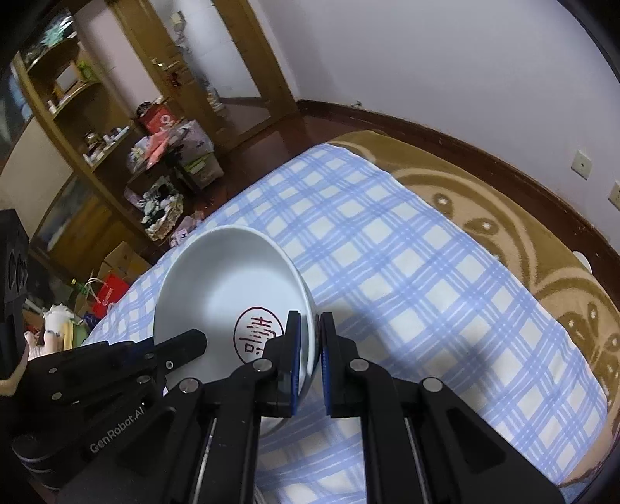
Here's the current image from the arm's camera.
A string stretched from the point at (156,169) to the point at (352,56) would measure 55 inches.
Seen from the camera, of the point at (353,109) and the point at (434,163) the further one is the point at (353,109).
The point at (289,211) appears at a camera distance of 14 inches.
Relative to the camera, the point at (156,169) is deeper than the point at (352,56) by 11 inches.
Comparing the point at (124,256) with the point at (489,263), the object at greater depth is the point at (124,256).
